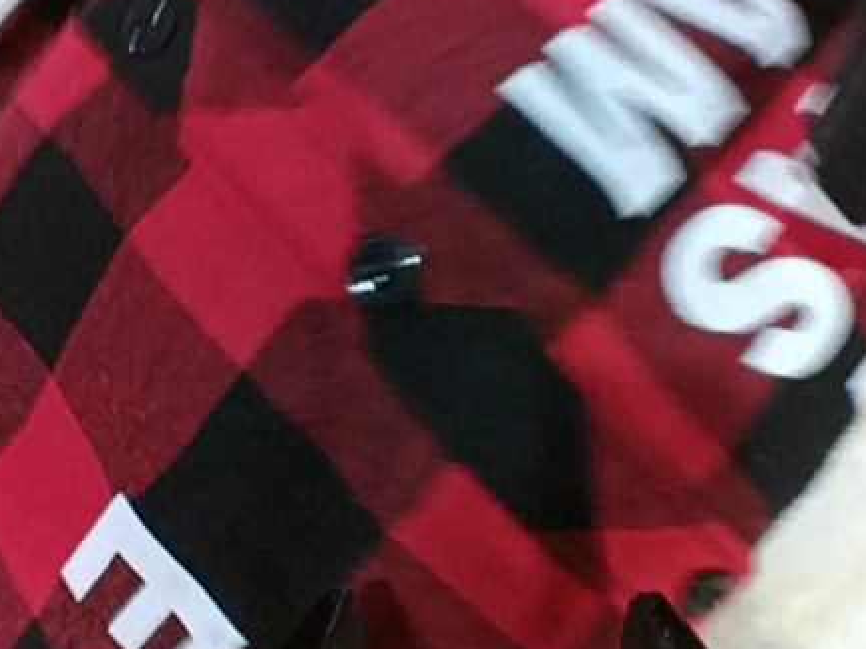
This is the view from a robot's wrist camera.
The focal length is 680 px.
Q1. If this photo were rotated a quarter turn anticlockwise, which part would the plaid shirt at (259, 78) end up in, bottom or top?
[1] bottom
[2] top
A1. 1

Q2. Which image direction, left or right, takes a centred tool away from the plaid shirt at (259, 78)?
[1] right
[2] left
A2. 1

